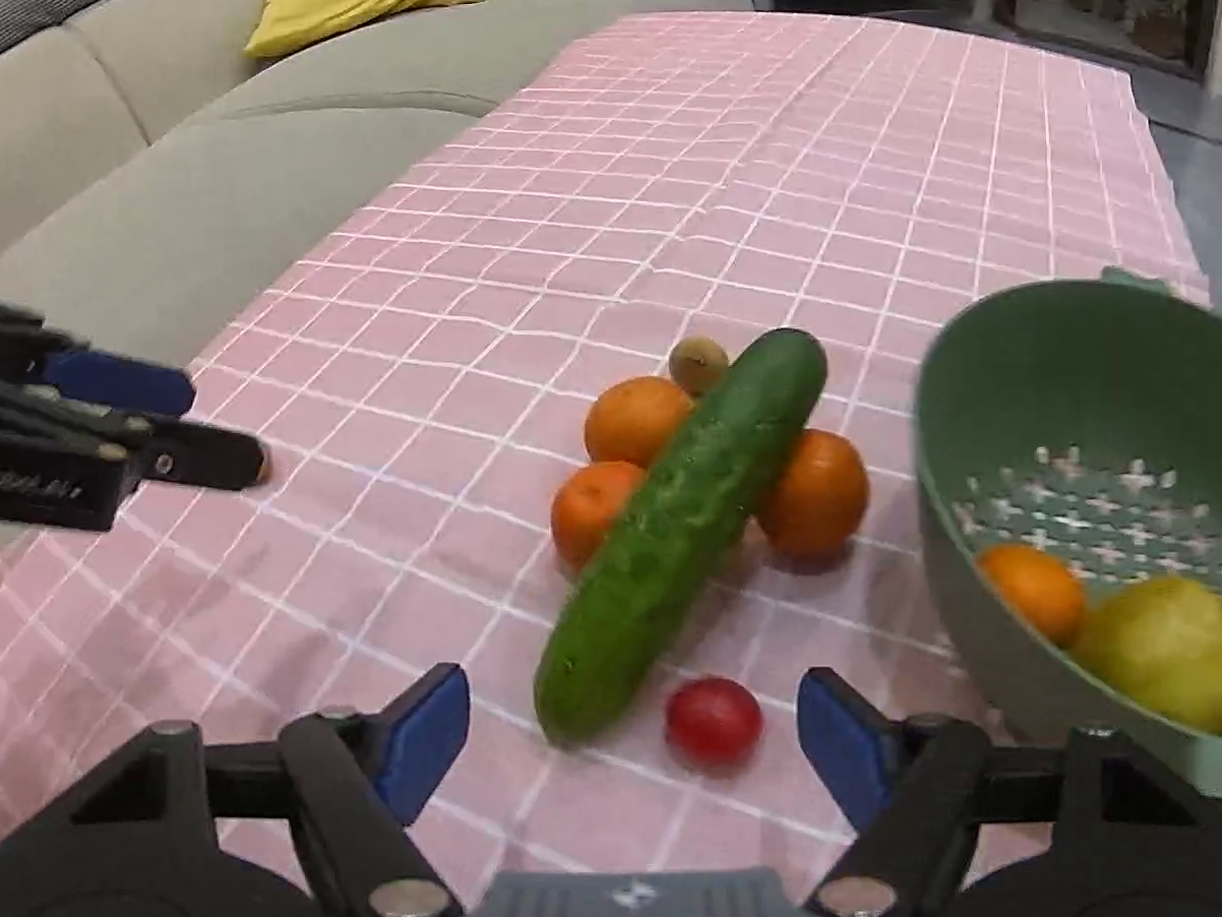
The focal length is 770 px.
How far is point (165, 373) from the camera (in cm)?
23.4
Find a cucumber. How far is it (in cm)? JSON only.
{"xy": [682, 527], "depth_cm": 24.4}
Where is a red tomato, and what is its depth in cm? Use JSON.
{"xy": [712, 719], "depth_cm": 23.7}
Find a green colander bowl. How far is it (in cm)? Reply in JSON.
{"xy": [1155, 383], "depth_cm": 27.9}
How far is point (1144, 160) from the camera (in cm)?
54.9
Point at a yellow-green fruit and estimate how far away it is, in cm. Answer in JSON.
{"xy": [1166, 650], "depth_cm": 18.8}
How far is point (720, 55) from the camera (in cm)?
77.3
